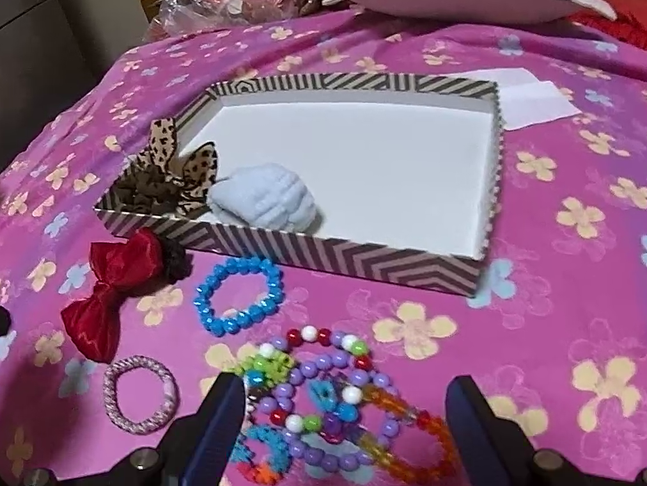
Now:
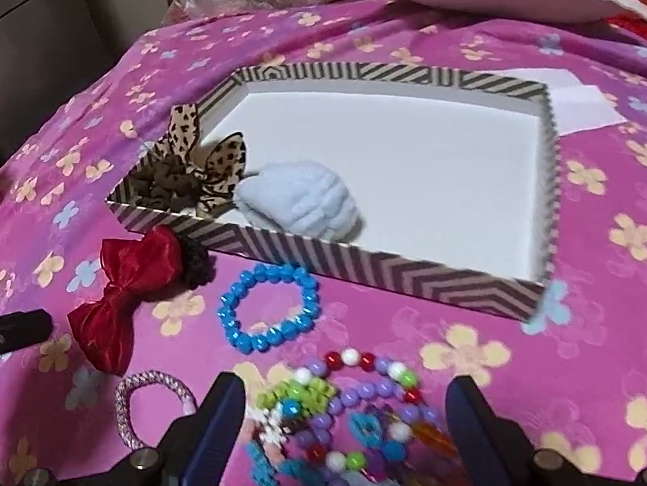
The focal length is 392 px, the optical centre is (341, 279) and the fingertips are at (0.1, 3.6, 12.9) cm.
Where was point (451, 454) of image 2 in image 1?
[400, 414]
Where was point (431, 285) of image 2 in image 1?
[378, 267]
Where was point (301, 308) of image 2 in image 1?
[267, 294]
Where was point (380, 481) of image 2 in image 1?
[336, 442]
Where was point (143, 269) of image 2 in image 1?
[128, 268]
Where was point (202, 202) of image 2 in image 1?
[180, 207]
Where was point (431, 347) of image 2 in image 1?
[382, 323]
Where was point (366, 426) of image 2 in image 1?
[322, 392]
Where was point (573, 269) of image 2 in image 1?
[518, 248]
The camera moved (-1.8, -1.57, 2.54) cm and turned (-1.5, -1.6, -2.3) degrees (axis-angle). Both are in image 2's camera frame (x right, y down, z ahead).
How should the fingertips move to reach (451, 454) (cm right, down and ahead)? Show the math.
Match in image 1: (400, 414)
Lens distortion: too large to triangulate
Depth ≈ 16.0 cm
Right of the camera ≈ 5.0 cm
Down from the camera ≈ 7.9 cm
Offset = (right, down, depth) − fingertips = (5.0, 7.9, 16.0) − (0.1, 3.6, 12.9) = (4.9, 4.3, 3.1) cm
Between the fingers? no
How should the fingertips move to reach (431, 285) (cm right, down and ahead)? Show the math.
Match in image 1: (378, 267)
Lens distortion: small
Corrected for the turn = (378, 267) rotated by (1.5, 1.6, 2.3) degrees = (390, 258)
Disparity in x = 390 − 431 = -41 px
Pixels from centre = 390 − 341 = 49 px
Depth = (focal length × move right − pixels from centre × move ahead) / disparity = (392 × (-1.8) − 49 × 2.54) / (-41) = (-705.6 − 124.46) / (-41) = -830.06 / (-41) = 20.2 cm
Right of the camera = (x − centre x) × depth / focal length = (431 − 341) × 20.2 / 392 = 4.6 cm
Down from the camera = (y − centre y) × depth / focal length = (285 − 279) × 20.2 / 392 = 0.3 cm
Offset = (right, down, depth) − fingertips = (4.6, 0.3, 20.2) − (0.1, 3.6, 12.9) = (4.5, -3.3, 7.3) cm
Between the fingers? no
